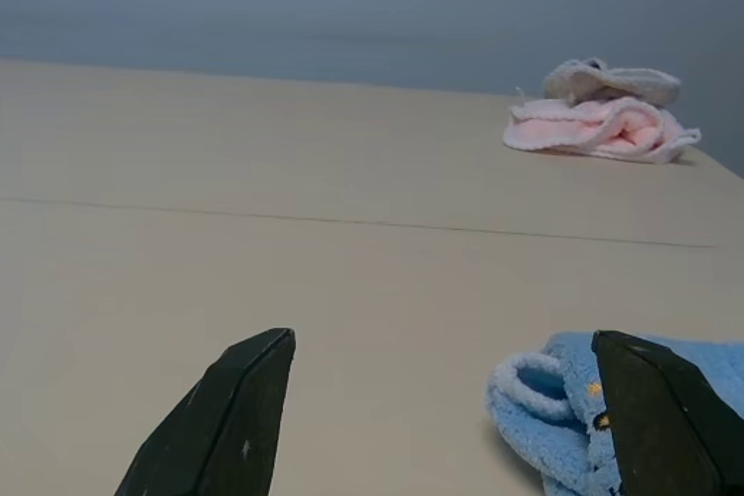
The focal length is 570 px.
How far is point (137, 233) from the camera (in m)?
0.382
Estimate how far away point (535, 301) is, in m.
0.347
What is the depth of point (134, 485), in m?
0.074
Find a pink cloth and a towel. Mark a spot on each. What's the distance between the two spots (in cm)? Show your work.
Pink cloth: at (624, 130), depth ≈ 65.0 cm
Towel: at (576, 82), depth ≈ 66.9 cm
Offset in the image plane ≈ 7.9 cm
Depth offset = 66.9 − 65.0 = 1.9 cm
Total distance = √(offset in the image plane² + depth offset²) = √(7.9² + 1.9²) = 8.1 cm
